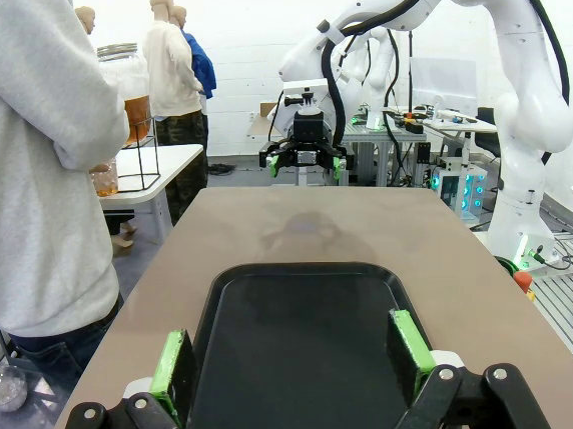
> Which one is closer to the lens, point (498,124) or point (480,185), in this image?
point (498,124)
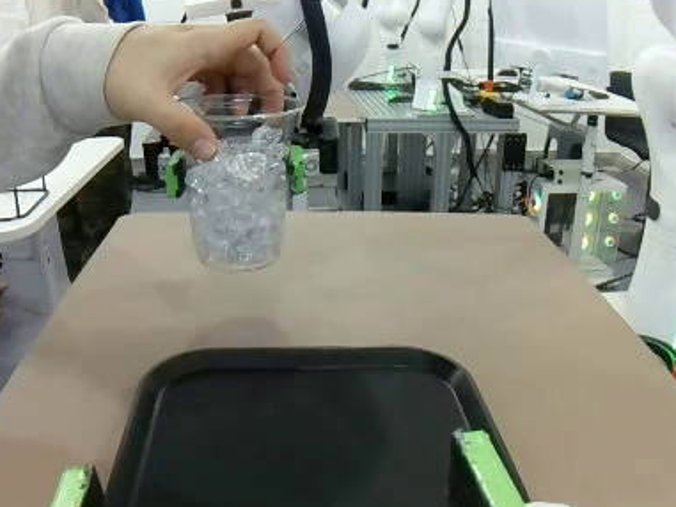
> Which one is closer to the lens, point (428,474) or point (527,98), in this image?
point (428,474)
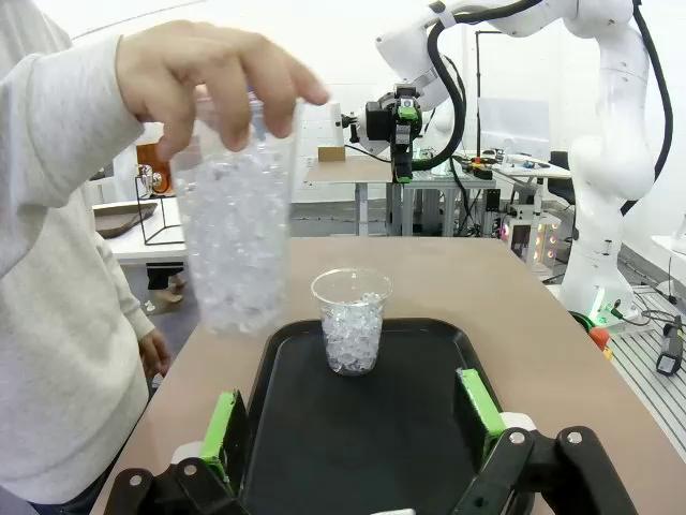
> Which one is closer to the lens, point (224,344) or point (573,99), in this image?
point (224,344)
